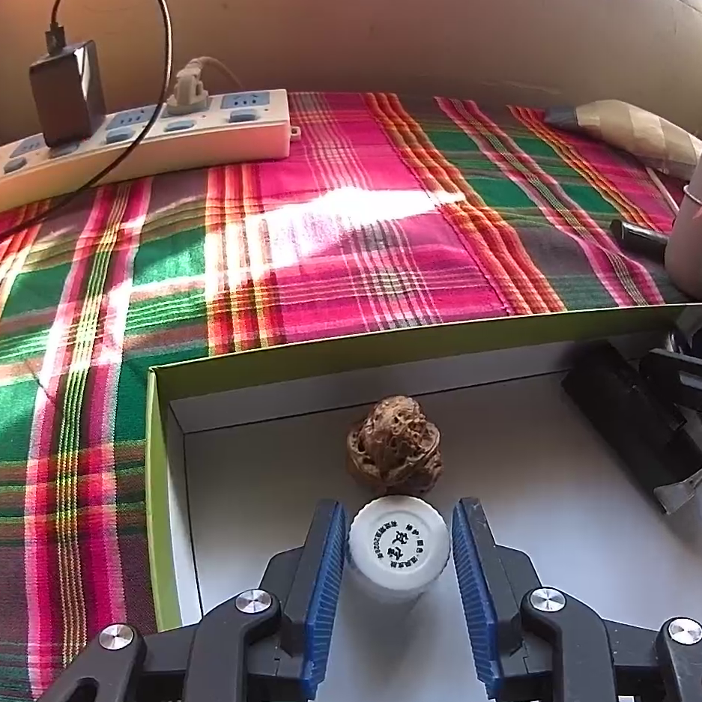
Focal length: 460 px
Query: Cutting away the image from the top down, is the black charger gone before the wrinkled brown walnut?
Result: yes
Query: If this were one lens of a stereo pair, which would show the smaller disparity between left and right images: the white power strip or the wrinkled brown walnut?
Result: the white power strip
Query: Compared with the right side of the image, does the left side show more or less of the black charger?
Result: more
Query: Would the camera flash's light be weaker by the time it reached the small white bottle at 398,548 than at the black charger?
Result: no
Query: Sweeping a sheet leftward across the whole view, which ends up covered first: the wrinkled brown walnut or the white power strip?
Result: the wrinkled brown walnut
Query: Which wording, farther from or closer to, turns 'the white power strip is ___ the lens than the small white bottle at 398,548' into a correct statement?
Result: farther from
